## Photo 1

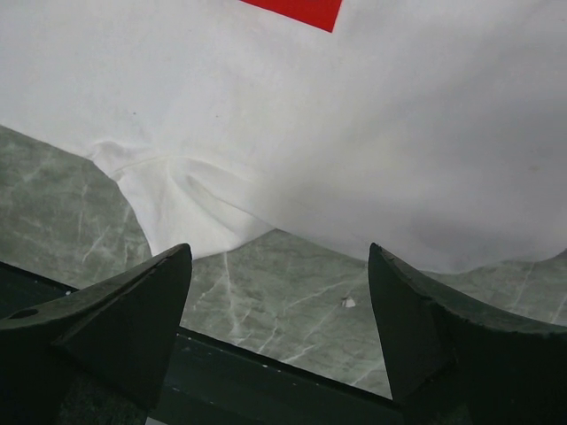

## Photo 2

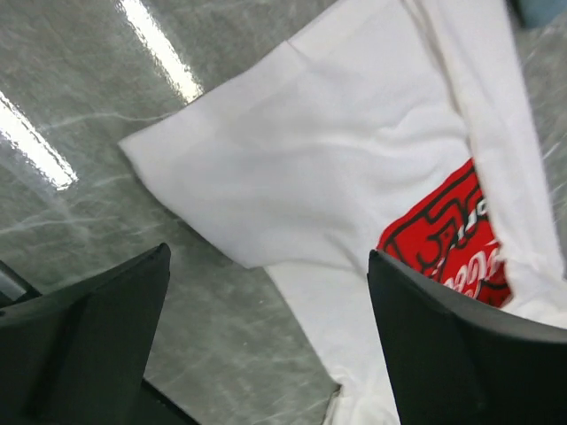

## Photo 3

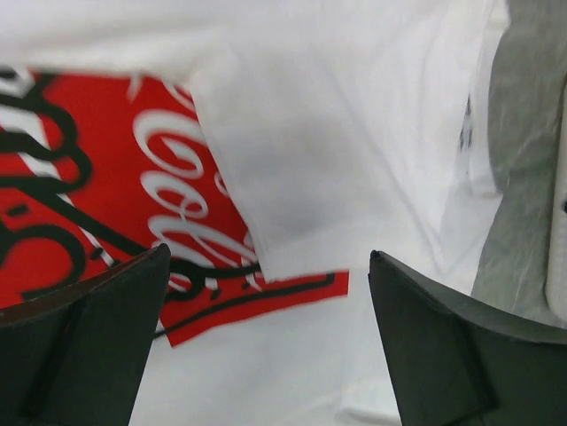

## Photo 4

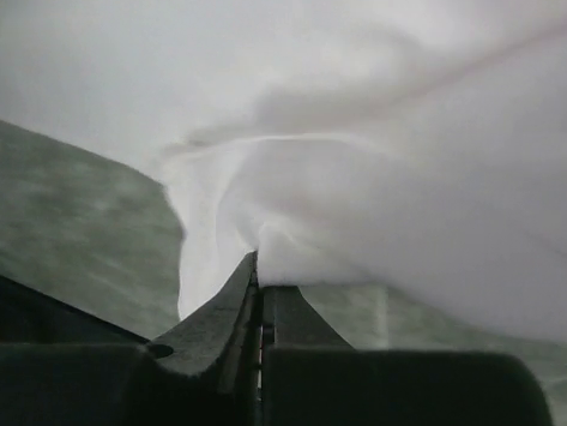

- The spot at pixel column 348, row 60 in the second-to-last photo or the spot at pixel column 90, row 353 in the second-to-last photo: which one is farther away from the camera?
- For the spot at pixel column 348, row 60 in the second-to-last photo versus the spot at pixel column 90, row 353 in the second-to-last photo, the deeper object is the spot at pixel column 348, row 60 in the second-to-last photo.
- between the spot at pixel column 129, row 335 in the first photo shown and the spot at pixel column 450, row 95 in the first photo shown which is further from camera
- Comparing how far the spot at pixel column 129, row 335 in the first photo shown and the spot at pixel column 450, row 95 in the first photo shown are from the camera, the farther is the spot at pixel column 450, row 95 in the first photo shown.
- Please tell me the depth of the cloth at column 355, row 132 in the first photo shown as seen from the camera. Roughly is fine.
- The distance from the camera to the cloth at column 355, row 132 in the first photo shown is 189mm.
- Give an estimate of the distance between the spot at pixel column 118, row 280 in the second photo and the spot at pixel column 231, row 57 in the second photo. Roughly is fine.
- The distance of the spot at pixel column 118, row 280 in the second photo from the spot at pixel column 231, row 57 in the second photo is about 207mm.
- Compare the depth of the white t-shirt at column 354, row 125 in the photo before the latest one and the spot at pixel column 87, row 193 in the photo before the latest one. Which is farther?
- For the white t-shirt at column 354, row 125 in the photo before the latest one versus the spot at pixel column 87, row 193 in the photo before the latest one, the deeper object is the white t-shirt at column 354, row 125 in the photo before the latest one.
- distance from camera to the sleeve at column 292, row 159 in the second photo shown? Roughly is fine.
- The depth of the sleeve at column 292, row 159 in the second photo shown is 298mm.
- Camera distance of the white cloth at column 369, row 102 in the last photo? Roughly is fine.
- The camera's distance to the white cloth at column 369, row 102 in the last photo comes out to 170mm.
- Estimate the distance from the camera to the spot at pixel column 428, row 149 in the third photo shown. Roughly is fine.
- The camera is separated from the spot at pixel column 428, row 149 in the third photo shown by 285mm.
